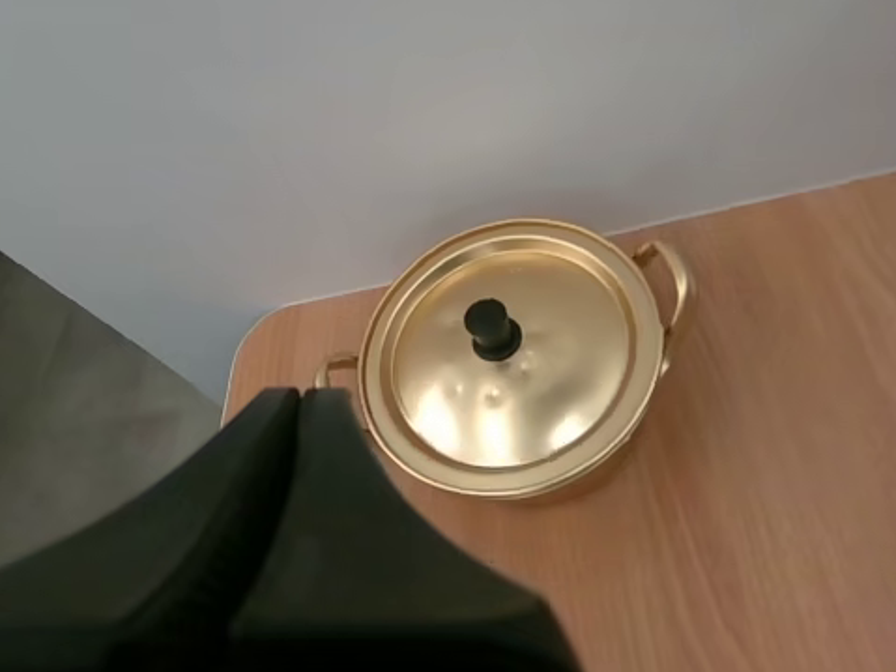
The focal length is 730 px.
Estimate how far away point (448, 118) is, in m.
0.426
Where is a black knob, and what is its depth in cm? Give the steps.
Position in the image: (496, 336)
Endpoints: (479, 302), (506, 358)
Size in the image = sqrt((506 - 479)^2 + (358 - 302)^2) = 62 px
True size ≈ 3.4 cm
Depth = focal length * true size / size in the image = 730 * 3.4 / 62 = 40.0 cm
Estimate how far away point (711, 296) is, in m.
0.446
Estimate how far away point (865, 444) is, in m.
0.365
